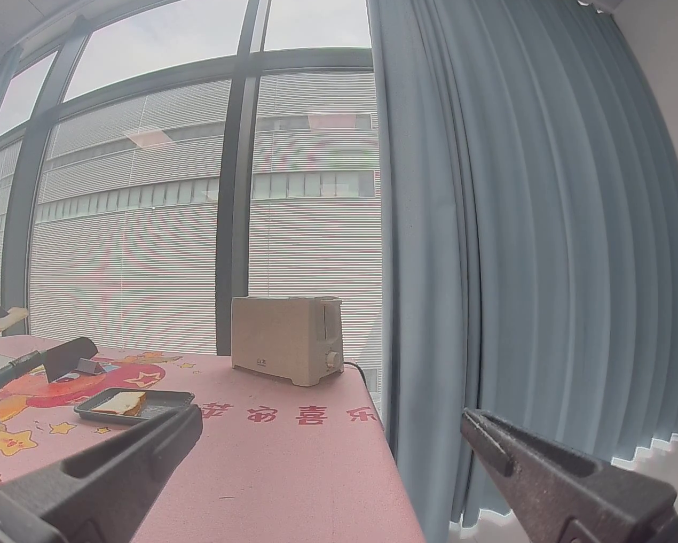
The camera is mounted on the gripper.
<question>closest to cam between the toaster at (284, 338) and the point at (146, 277)?</question>
<answer>toaster at (284, 338)</answer>
<question>I need to know which of the point at (306, 470) and the point at (222, 77) is farther from the camera.</question>
<answer>point at (222, 77)</answer>
<question>From the camera's point of view, which is nearer: the point at (277, 70) or the point at (408, 368)?</question>
<answer>point at (408, 368)</answer>
<question>Need depth of the point at (370, 131) from the camera. Measure in cm. Number only.</question>
<answer>97.3</answer>
<question>What distance separates the point at (185, 118) from the camera? Measure in cm. Number only.</question>
<answer>104.4</answer>
